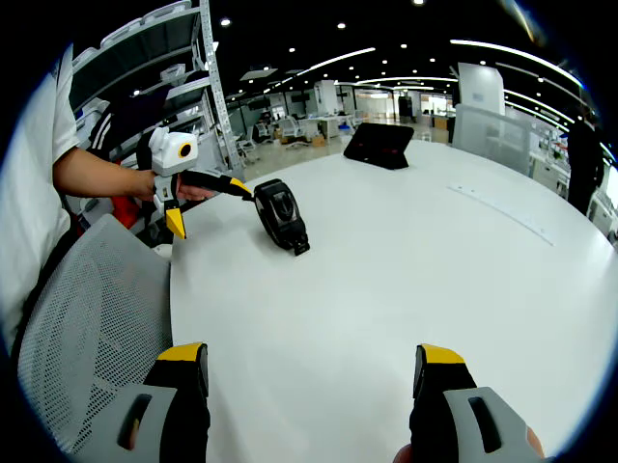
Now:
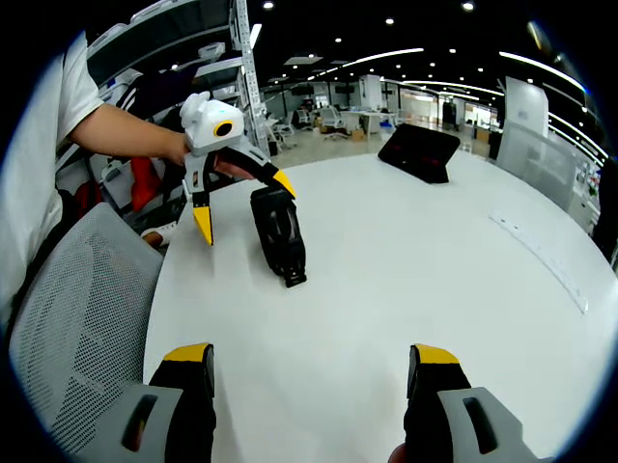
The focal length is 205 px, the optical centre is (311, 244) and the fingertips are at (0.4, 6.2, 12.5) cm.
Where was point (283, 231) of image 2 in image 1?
[288, 210]
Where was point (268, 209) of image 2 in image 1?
[274, 196]
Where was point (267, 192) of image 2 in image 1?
[270, 183]
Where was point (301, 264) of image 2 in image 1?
[304, 238]
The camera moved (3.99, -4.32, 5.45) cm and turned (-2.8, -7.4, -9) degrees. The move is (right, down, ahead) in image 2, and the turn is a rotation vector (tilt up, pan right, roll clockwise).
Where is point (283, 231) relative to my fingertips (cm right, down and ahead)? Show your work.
Match in image 1: (288, 210)
Lens distortion: small
Corrected for the turn = (288, 210) rotated by (2.8, 7.4, 9) degrees = (321, 199)
Shift in x = 321 − 283 = 38 px
Pixels from centre = 321 − 311 = 10 px
Depth = (focal length × move right − pixels from centre × move ahead) / shift = (205 × 3.99 − 10 × 5.45) / 38 = (817.95 − 54.5) / 38 = 763.45 / 38 = 20.1 cm
Right of the camera = (x − centre x) × depth / focal length = (283 − 311) × 20.1 / 205 = -2.7 cm
Down from the camera = (y − centre y) × depth / focal length = (231 − 244) × 20.1 / 205 = -1.3 cm
Offset = (right, down, depth) − fingertips = (-2.7, -1.3, 20.1) − (0.4, 6.2, 12.5) = (-3.1, -7.5, 7.6) cm
Would closing now pinch that exact spot? no
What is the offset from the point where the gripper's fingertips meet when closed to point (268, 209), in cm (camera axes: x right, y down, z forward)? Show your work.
Match in image 1: (274, 196)
Lens distortion: small
Corrected for the turn = (274, 196) rotated by (2.8, 7.4, 9) degrees = (309, 183)
Shift in x = 309 − 268 = 41 px
Pixels from centre = 309 − 311 = -2 px
Depth = (focal length × move right − pixels from centre × move ahead) / shift = (205 × 3.99 − (-2) × 5.45) / 41 = (817.95 − (-10.9)) / 41 = 828.85 / 41 = 20.2 cm
Right of the camera = (x − centre x) × depth / focal length = (268 − 311) × 20.2 / 205 = -4.2 cm
Down from the camera = (y − centre y) × depth / focal length = (209 − 244) × 20.2 / 205 = -3.4 cm
Offset = (right, down, depth) − fingertips = (-4.2, -3.4, 20.2) − (0.4, 6.2, 12.5) = (-4.6, -9.6, 7.7) cm
Would closing now pinch that exact spot? no
